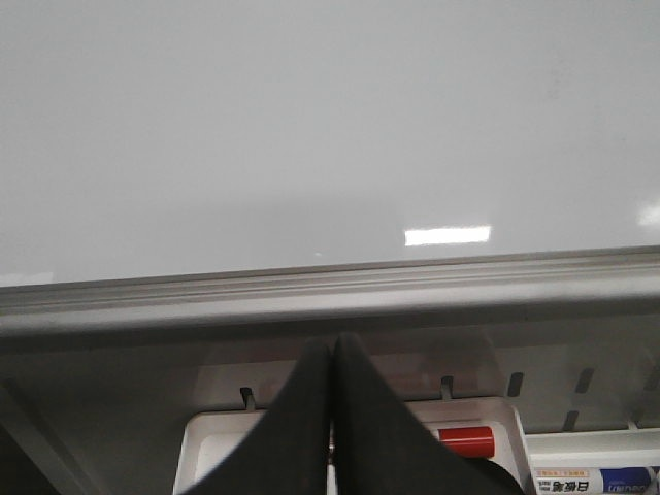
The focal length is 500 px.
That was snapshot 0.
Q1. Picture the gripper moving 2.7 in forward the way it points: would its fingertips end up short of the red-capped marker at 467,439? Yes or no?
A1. Yes

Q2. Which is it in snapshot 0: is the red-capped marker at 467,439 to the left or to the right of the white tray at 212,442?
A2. Right

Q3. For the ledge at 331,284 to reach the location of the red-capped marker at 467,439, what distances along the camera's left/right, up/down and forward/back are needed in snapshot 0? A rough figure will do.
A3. Right 3 in, then down 4 in, then forward 4 in

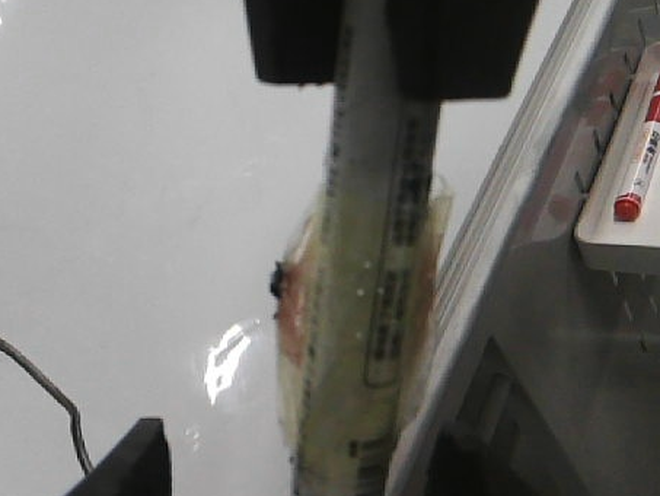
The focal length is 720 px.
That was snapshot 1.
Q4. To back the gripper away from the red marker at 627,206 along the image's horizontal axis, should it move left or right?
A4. Left

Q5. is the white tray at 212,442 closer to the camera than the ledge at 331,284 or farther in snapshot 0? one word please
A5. Farther

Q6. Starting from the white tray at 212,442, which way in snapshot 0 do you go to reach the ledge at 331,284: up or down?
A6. Up

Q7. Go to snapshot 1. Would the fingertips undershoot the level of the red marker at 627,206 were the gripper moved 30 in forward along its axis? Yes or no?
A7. No

